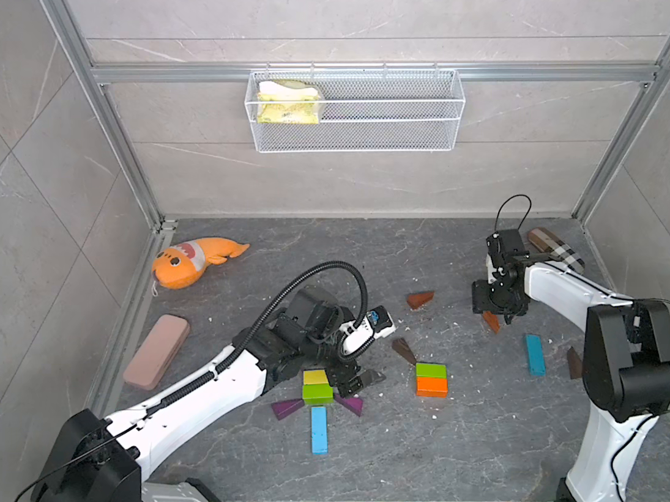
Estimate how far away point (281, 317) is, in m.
0.638
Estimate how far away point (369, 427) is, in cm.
86.7
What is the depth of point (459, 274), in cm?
110.6
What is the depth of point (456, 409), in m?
0.894
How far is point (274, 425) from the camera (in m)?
0.875
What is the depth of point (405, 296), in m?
1.064
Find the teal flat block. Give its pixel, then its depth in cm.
(536, 350), 96.5 cm
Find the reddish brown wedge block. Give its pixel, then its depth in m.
(416, 299), 1.040 m
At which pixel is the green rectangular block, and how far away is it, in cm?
(311, 393), 88.9 cm
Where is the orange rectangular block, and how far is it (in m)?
(429, 387), 0.897 m
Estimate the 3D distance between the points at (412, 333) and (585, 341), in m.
0.469
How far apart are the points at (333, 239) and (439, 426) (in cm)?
53.6
